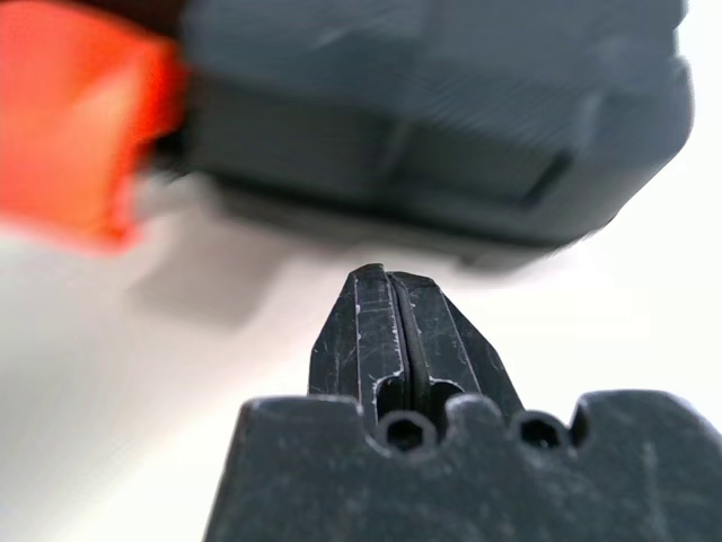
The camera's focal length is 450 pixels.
I need the actual distance from the spot at (425, 309) to the spot at (564, 62), not the on-screen one.
=> I get 5.5 centimeters.
quick q: the spot at (425, 309) farther from cam than the spot at (313, 265)?
=> No.
From this vantage point, how far off is the spot at (562, 94)?
=> It's about 8.4 centimeters away.
Estimate depth: the spot at (323, 71).
=> 7.8 centimeters from the camera.
If you measured from the camera, would the spot at (182, 238) or the spot at (564, 62) be closer?
=> The spot at (564, 62) sits closer.
If you measured straight from the spot at (607, 472) to the spot at (182, 238) with a ruler, what would you get?
=> I'd say 11.3 centimeters.
What's the distance to the spot at (607, 472) from the camera position?
=> The depth is 4.5 centimeters.
